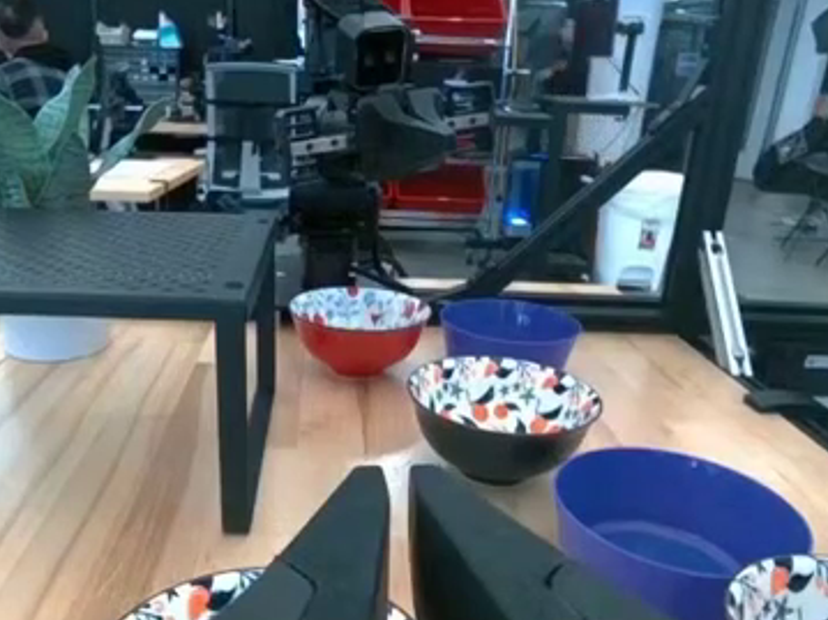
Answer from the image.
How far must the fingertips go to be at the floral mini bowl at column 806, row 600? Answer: 0.286 m
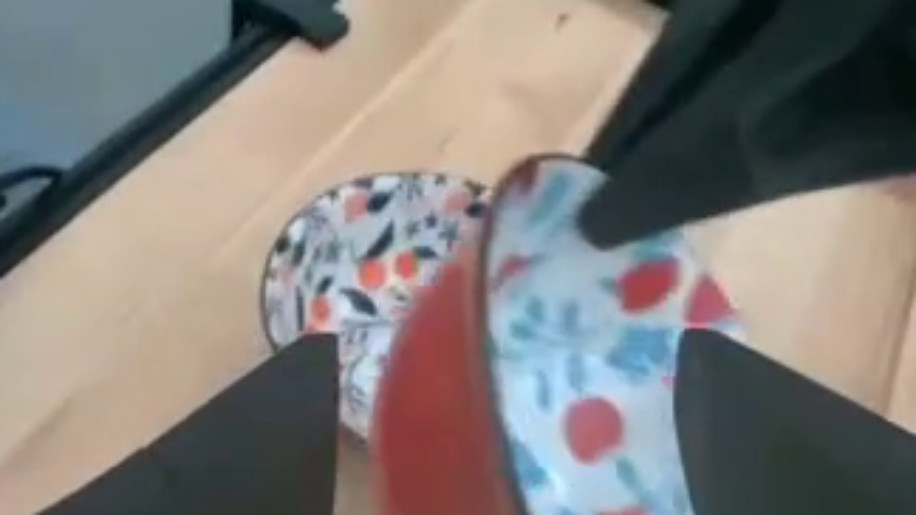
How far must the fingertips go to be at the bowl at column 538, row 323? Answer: 0.070 m
